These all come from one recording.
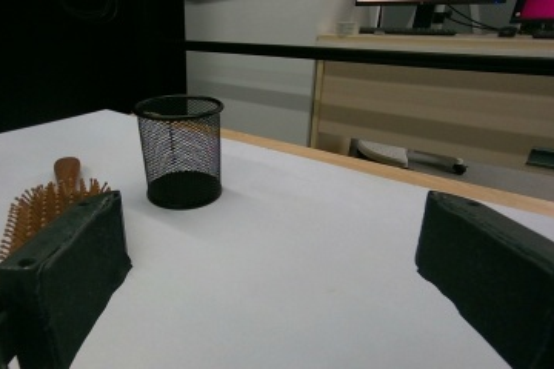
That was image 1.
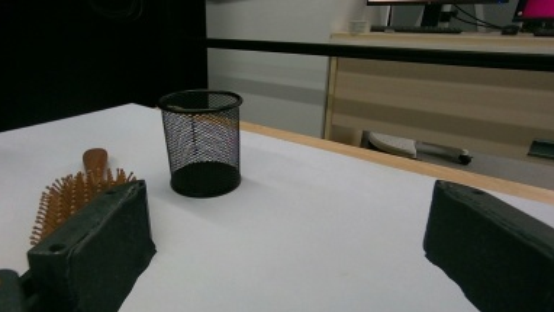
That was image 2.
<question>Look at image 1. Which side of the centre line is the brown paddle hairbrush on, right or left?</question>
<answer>left</answer>
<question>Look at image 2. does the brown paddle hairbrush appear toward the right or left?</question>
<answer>left</answer>
